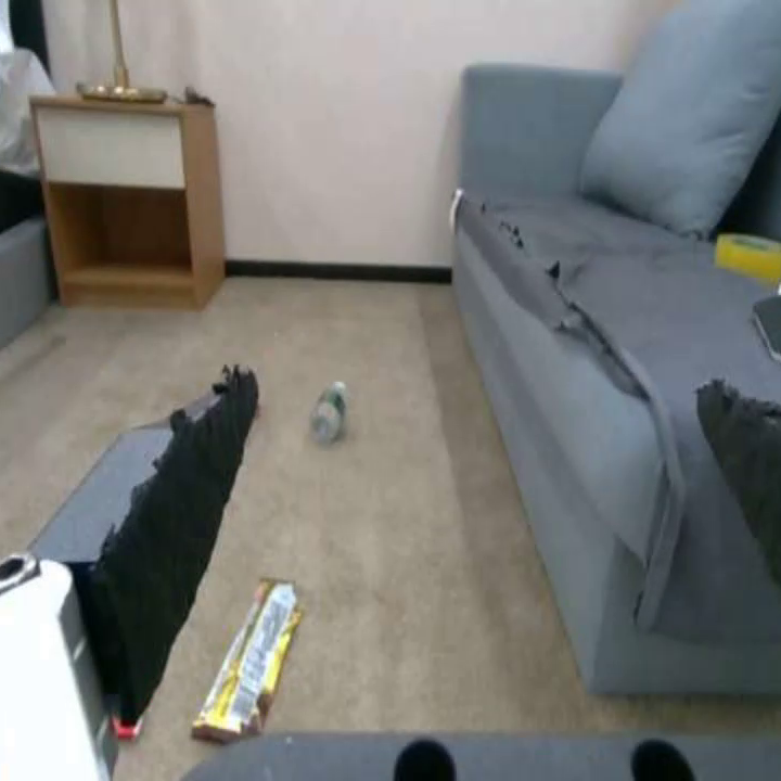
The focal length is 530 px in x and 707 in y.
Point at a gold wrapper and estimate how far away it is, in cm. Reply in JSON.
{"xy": [247, 658], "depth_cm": 63.6}
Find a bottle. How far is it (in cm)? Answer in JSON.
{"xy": [328, 411], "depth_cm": 105.2}
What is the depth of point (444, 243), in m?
1.95
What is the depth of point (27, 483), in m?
0.89
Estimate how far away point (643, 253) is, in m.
0.99
